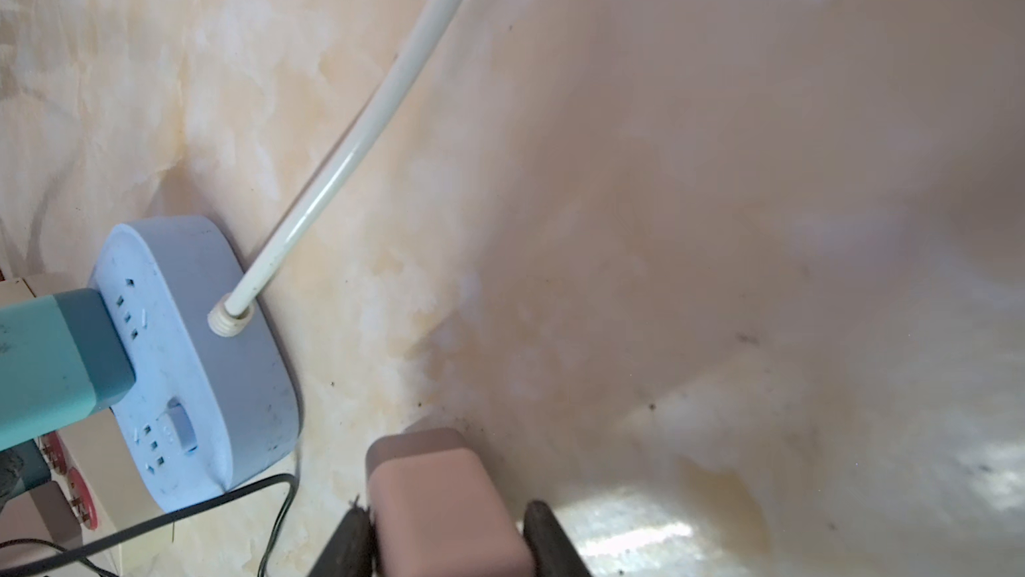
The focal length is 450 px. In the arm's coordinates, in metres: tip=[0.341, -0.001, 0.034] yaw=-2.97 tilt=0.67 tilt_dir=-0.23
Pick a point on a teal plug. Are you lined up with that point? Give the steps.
Teal plug: pixel (32, 363)
Where the gripper would land, going straight down: (510, 467)
Offset right in the picture ≈ -0.152 m
Offset up in the picture ≈ 0.009 m
Picture right, in the arm's axes = (cos(yaw), sin(yaw)) = (cos(-2.97), sin(-2.97)) = (-0.985, -0.171)
Picture up, in the arm's axes = (-sin(yaw), cos(yaw)) = (0.171, -0.985)
Move = offset right × picture right + offset up × picture up = -0.152 × (-0.985, -0.171) + 0.009 × (0.171, -0.985) = (0.151, 0.017) m
Target = tip + move = (0.341, -0.001) + (0.151, 0.017) = (0.492, 0.016) m
Distance to move = √(0.151² + 0.017²) = 0.152 m
Lined up (within 0.02 m)? 0.152 ≥ 0.02, so no
